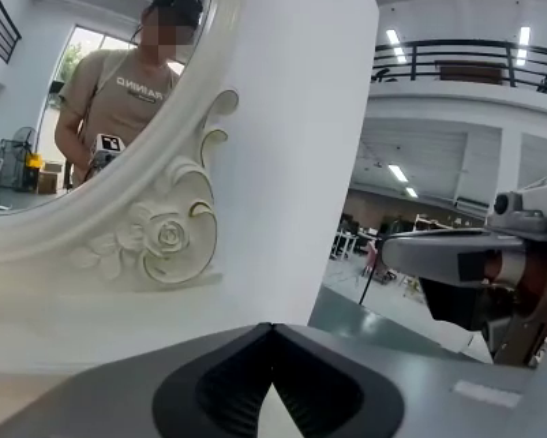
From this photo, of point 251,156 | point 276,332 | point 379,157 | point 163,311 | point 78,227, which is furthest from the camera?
point 379,157

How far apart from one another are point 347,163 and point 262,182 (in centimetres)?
40.9

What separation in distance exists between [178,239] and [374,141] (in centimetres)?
400.8

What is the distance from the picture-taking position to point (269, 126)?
0.410m

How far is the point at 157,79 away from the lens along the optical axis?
21.8 cm

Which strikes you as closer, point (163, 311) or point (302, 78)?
point (163, 311)

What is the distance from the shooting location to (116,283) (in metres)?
0.231

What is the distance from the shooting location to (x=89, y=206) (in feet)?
0.606

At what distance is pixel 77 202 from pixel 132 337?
0.164 metres

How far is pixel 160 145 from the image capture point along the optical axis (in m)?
0.225

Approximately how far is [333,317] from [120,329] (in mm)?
2273

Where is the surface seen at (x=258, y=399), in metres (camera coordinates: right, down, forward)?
(-0.007, 0.088, 0.080)

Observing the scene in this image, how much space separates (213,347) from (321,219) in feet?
2.038

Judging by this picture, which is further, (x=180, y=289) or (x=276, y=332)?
(x=180, y=289)

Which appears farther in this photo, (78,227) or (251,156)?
(251,156)

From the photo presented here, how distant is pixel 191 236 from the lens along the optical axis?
0.974 feet

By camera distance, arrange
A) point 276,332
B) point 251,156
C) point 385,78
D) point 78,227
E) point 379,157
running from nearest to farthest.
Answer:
1. point 276,332
2. point 78,227
3. point 251,156
4. point 385,78
5. point 379,157

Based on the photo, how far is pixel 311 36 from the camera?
413 mm

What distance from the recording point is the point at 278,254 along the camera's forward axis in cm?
54.3

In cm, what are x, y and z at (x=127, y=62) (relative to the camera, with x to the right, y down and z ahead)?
(-18.5, -20.3, 19.3)

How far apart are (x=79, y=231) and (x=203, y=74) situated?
0.249 meters

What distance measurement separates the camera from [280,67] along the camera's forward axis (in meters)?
0.382

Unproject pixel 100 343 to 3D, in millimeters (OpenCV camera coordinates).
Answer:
(-182, 130, 156)
